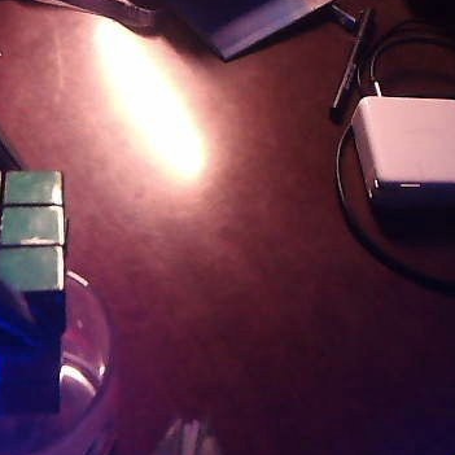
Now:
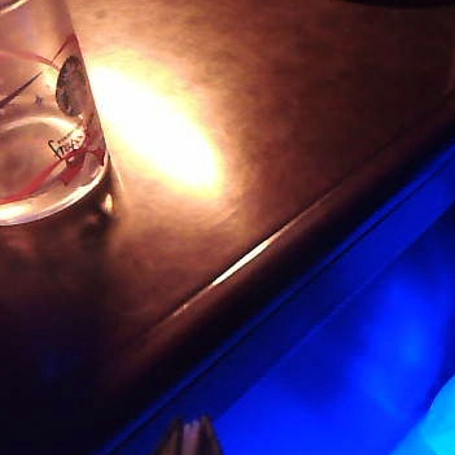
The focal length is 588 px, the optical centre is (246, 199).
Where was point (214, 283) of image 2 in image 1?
out of view
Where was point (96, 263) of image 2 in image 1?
out of view
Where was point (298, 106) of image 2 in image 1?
[299, 405]
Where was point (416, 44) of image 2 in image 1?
[422, 348]
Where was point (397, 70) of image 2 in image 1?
[397, 381]
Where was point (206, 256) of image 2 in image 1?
out of view
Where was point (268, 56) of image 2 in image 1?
[286, 316]
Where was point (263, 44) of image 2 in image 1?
[285, 297]
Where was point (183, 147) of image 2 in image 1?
hidden
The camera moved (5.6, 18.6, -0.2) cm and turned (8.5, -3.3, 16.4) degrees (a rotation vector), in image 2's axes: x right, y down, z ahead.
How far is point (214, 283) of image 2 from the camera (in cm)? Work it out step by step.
Match in image 1: out of view, so can't triangulate
Estimated depth: about 22.1 cm
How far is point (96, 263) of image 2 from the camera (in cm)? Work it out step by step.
Match in image 1: out of view, so can't triangulate
Estimated depth: about 23.2 cm
